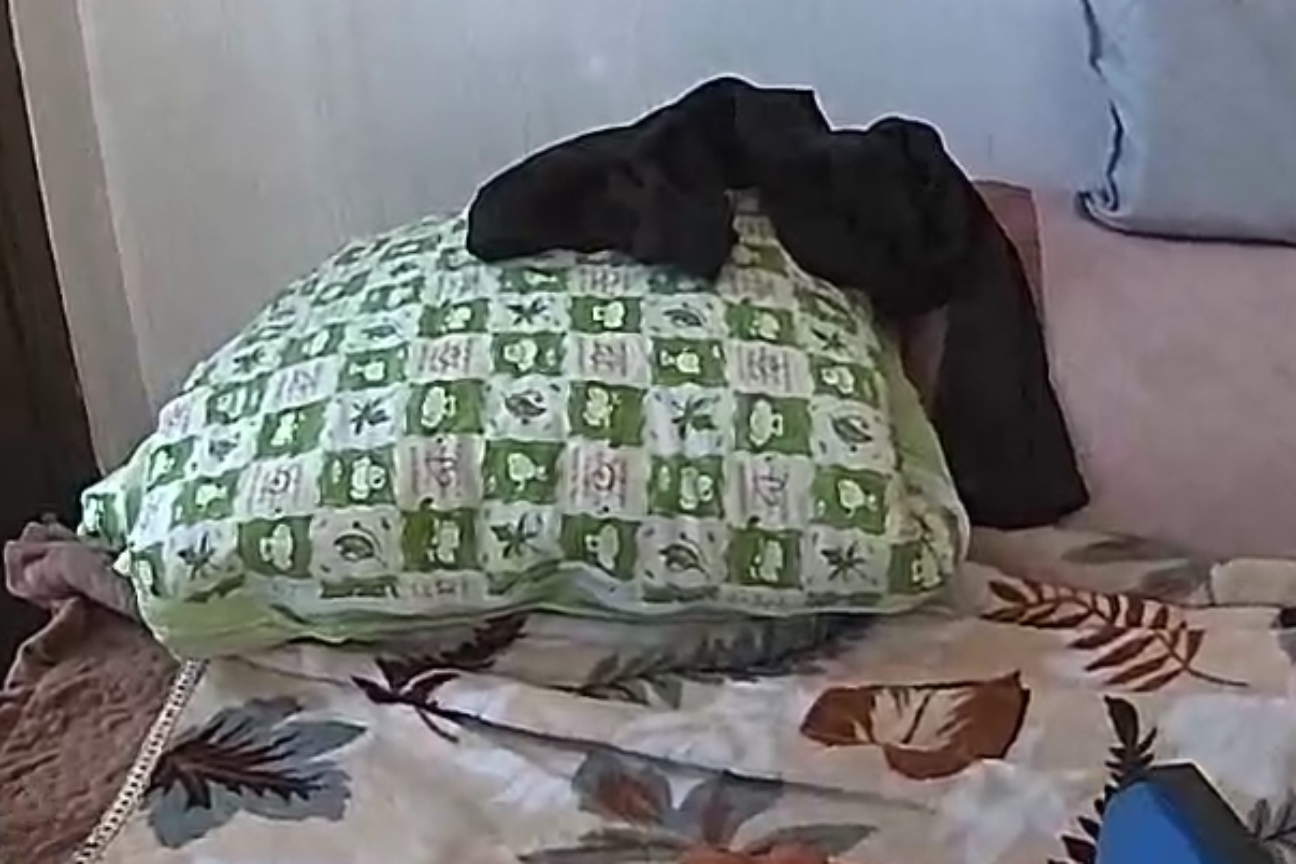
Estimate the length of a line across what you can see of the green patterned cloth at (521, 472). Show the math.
True size ≈ 21.9 cm
Edge pixels: (508, 265), (530, 606)
Size in pixels = √((530 − 508)² + (606 − 265)²) = 342 px
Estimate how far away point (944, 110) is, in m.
1.055
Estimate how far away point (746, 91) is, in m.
0.906
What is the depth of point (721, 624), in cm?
80.9
